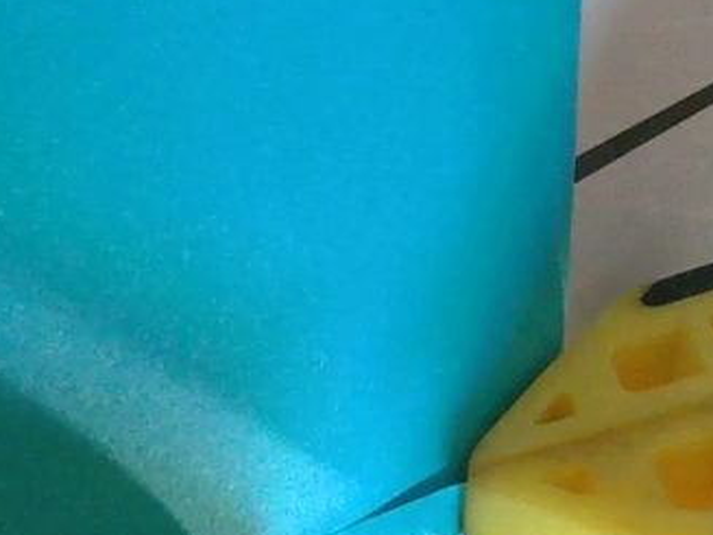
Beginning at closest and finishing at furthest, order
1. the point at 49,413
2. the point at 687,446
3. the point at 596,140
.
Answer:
the point at 49,413 < the point at 687,446 < the point at 596,140

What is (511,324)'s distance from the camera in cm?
12.5

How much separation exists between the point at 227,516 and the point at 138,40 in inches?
1.91

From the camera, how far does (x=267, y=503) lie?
0.093 m

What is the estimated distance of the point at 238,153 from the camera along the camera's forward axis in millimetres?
85

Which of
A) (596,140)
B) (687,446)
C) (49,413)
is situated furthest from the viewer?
(596,140)

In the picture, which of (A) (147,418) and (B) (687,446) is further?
(B) (687,446)

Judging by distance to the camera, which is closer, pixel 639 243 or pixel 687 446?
pixel 687 446

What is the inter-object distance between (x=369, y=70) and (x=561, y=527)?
0.059 metres

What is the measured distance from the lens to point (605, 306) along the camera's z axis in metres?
0.148

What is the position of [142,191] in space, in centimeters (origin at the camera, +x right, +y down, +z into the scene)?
(-1.9, -0.7, 7.7)

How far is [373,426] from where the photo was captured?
0.345ft

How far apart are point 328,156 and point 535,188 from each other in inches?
1.64

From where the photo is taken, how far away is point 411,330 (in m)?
0.108

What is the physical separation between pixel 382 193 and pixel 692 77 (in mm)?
89

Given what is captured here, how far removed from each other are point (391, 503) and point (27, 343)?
0.056 metres

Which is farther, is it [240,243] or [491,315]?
[491,315]

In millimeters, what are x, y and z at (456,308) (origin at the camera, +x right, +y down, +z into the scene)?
(13, 5, 115)

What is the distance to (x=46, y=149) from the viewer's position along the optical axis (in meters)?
0.070

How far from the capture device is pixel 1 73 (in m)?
0.066

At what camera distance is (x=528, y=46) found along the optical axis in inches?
4.72

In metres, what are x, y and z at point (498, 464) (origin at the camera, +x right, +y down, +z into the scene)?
(0.018, 0.026, 0.116)
